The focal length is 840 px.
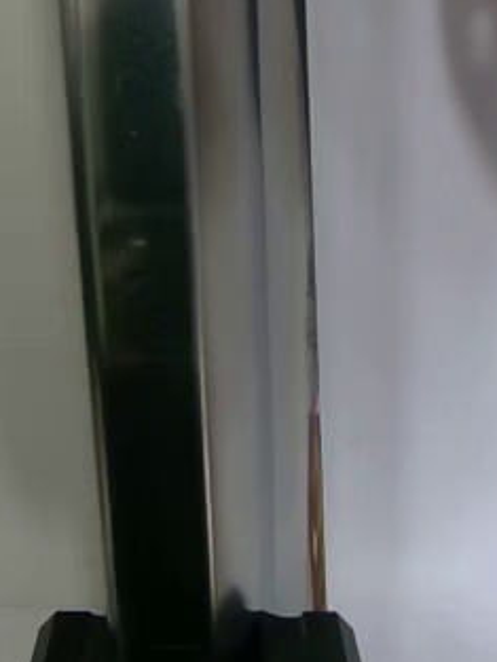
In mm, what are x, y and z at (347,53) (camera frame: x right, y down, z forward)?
(11, -32, 94)

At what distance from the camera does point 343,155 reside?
0.320 ft

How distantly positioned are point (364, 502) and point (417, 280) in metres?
0.031

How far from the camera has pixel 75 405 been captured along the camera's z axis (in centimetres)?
11.1

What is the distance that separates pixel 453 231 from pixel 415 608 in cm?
5.2

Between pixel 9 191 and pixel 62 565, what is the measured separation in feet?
0.175

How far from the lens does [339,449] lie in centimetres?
11.1

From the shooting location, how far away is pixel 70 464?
0.114 m

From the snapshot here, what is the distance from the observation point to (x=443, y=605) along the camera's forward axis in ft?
0.389

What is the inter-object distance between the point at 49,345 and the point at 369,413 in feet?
0.137

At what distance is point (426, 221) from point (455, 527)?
42 millimetres

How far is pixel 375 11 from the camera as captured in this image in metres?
0.092

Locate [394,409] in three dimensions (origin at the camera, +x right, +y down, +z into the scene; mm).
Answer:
(18, 10, 109)

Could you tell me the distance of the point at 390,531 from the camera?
11.5 centimetres

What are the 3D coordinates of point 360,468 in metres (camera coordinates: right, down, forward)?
(0.014, 0.017, 0.112)

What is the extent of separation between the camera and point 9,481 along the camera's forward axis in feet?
0.379

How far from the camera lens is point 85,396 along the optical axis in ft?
0.362
